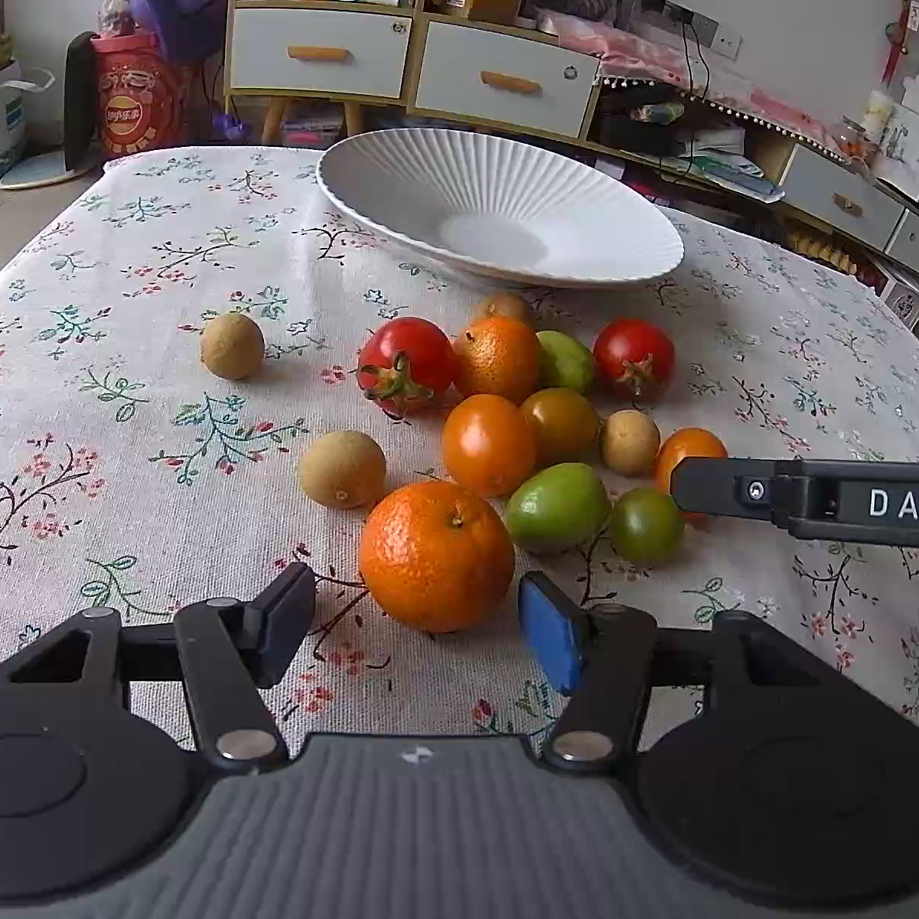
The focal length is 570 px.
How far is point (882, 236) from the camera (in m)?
1.118
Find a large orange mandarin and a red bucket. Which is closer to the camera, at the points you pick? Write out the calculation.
Large orange mandarin: pixel (435, 547), depth ≈ 14.0 cm
Red bucket: pixel (141, 91), depth ≈ 96.2 cm
Depths: 14.0 < 96.2
Closer to the camera: large orange mandarin
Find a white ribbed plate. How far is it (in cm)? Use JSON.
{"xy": [486, 205], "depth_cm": 34.0}
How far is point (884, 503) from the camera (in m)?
0.097
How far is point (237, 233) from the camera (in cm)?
29.7
